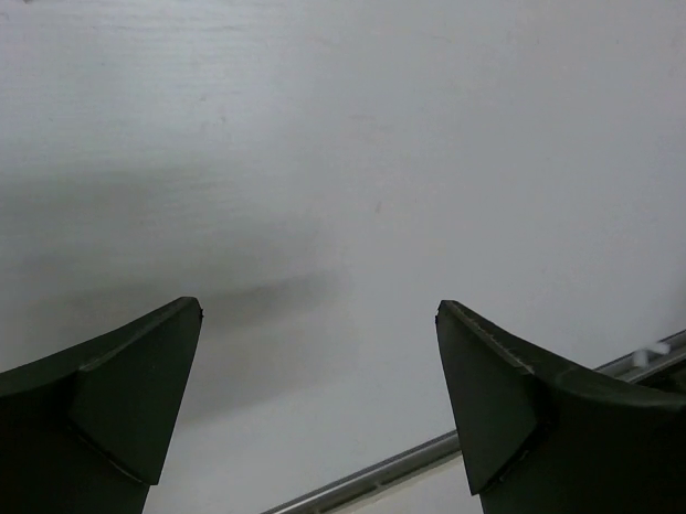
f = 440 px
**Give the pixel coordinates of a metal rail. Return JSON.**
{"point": [373, 477]}

